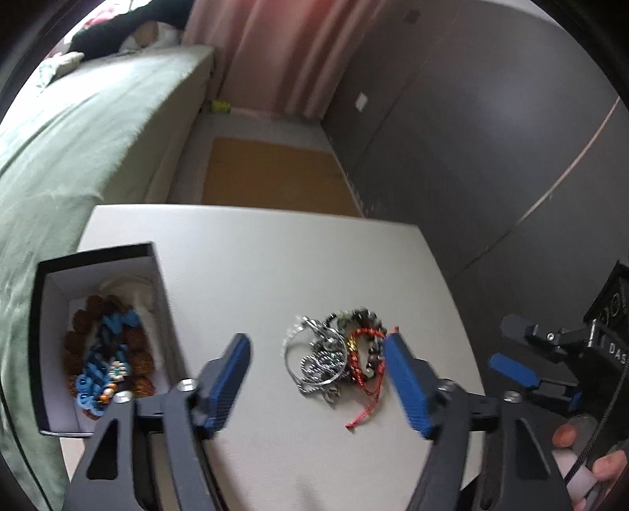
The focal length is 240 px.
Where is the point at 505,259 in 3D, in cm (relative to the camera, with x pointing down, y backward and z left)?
(-3.4, -48.1, -48.6)

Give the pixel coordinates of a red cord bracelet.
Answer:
(337, 353)

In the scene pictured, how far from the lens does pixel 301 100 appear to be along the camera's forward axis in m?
1.261

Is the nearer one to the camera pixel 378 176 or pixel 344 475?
pixel 344 475

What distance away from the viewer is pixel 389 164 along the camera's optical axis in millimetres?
895

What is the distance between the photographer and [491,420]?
5.5 cm

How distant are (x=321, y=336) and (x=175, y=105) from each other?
696mm

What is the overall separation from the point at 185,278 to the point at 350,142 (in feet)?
4.037

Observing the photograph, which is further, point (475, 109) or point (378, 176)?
point (378, 176)

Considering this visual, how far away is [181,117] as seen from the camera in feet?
1.910

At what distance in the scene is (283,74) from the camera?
1.058 meters

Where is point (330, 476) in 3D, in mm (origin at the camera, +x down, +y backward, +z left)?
(158, -138, -11)

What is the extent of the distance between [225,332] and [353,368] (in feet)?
0.356

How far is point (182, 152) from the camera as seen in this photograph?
0.889 metres

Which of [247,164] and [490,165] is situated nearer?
[490,165]

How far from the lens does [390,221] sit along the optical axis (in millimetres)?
905

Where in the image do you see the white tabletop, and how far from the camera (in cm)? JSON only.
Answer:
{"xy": [274, 256], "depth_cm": 23.1}

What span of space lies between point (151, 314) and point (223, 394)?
9.6 centimetres

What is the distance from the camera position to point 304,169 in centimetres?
110.5
